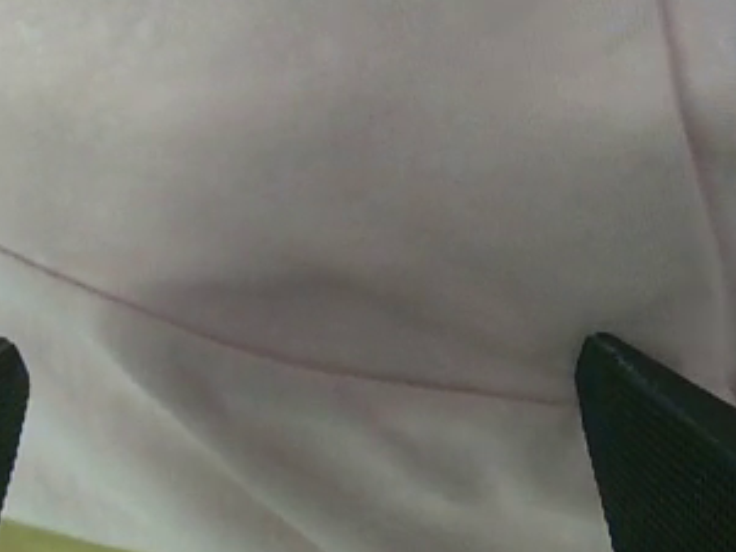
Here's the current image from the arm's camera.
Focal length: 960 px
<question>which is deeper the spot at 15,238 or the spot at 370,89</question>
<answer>The spot at 15,238.</answer>
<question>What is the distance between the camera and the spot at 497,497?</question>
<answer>17.2 centimetres.</answer>
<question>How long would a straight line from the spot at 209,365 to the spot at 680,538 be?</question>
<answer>9.5 centimetres.</answer>
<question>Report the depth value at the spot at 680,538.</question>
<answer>10.9 centimetres.</answer>
